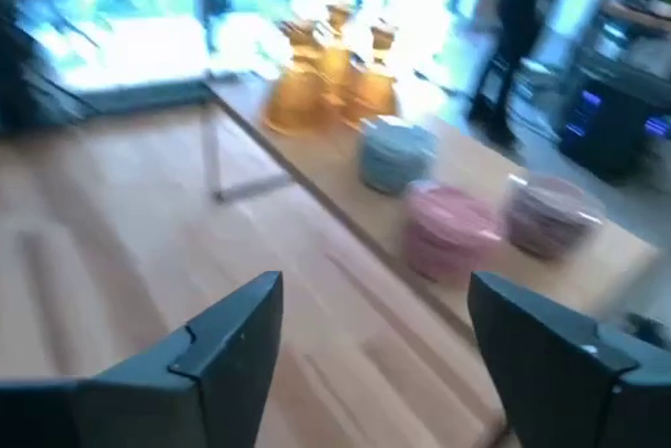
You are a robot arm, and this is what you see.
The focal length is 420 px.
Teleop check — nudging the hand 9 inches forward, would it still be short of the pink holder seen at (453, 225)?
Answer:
no
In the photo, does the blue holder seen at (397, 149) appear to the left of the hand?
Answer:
no
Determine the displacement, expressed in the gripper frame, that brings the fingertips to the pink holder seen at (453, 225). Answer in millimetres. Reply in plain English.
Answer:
In the end effector's own frame, reaching the pink holder seen at (453, 225) takes a move of 53 millimetres right, 36 millimetres down and 131 millimetres forward.
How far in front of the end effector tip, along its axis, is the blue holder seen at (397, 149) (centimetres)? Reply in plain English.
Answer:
Measured along the approach axis, the fingertips are short of the blue holder seen at (397, 149) by 21.3 centimetres.
